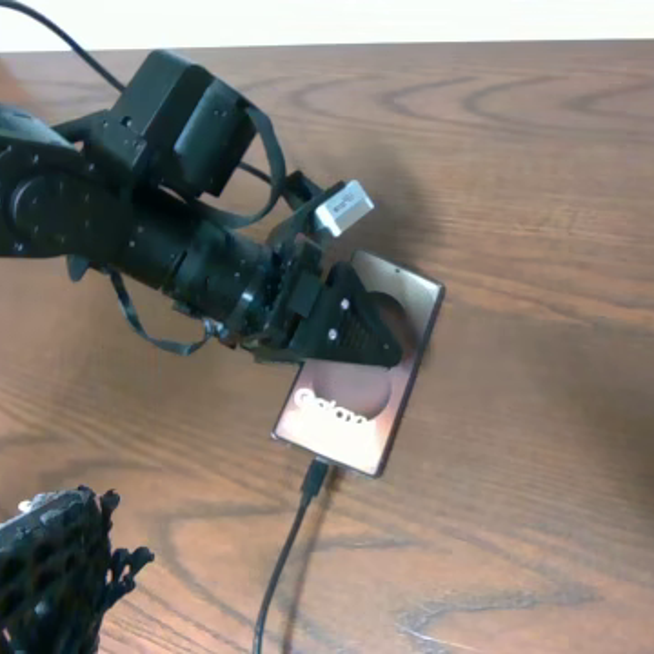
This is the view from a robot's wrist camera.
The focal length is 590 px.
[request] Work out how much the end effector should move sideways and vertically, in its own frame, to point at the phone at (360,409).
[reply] Left by 2.2 centimeters, down by 15.7 centimeters
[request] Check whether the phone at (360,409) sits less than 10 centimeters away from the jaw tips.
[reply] No
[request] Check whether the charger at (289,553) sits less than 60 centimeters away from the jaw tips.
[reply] Yes
